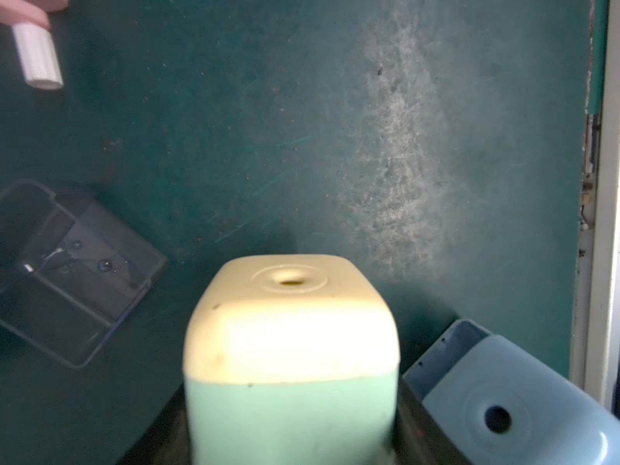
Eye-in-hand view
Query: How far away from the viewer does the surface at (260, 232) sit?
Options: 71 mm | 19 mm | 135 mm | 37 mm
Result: 135 mm
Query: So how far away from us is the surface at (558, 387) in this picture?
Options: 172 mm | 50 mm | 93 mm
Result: 93 mm
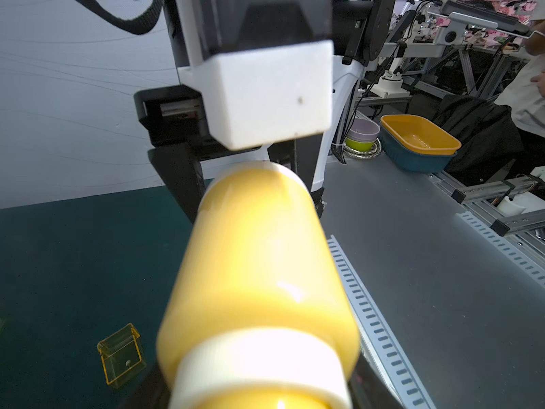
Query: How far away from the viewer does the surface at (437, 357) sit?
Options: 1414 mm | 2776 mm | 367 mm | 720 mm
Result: 367 mm
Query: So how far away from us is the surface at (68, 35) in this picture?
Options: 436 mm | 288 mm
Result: 436 mm
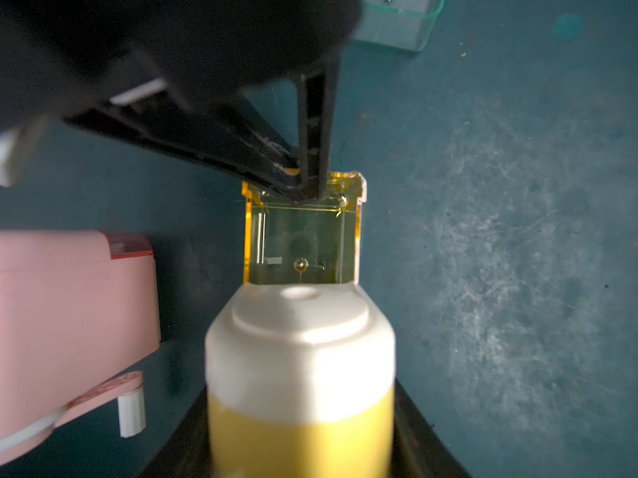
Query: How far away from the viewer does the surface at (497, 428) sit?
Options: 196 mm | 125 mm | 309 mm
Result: 125 mm
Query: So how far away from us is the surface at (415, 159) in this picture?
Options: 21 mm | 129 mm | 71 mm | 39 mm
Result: 129 mm
